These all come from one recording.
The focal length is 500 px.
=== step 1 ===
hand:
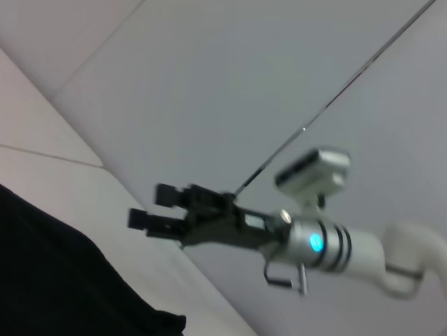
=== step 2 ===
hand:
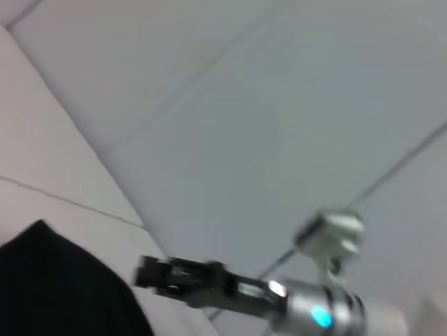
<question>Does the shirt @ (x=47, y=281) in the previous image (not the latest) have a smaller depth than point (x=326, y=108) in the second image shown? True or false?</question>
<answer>true</answer>
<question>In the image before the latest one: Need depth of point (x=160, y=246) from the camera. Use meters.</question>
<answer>about 0.788 metres</answer>
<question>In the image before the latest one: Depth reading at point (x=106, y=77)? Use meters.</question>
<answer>about 0.920 metres</answer>
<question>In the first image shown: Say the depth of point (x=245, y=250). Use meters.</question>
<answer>about 0.850 metres</answer>
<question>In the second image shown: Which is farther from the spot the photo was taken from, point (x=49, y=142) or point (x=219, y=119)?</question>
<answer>point (x=219, y=119)</answer>
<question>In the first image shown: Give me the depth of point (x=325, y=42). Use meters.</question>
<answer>about 0.842 metres</answer>
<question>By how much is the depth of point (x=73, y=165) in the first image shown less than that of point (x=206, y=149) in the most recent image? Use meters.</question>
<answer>0.161 metres</answer>
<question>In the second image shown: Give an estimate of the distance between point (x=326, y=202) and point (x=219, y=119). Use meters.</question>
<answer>about 0.250 metres</answer>
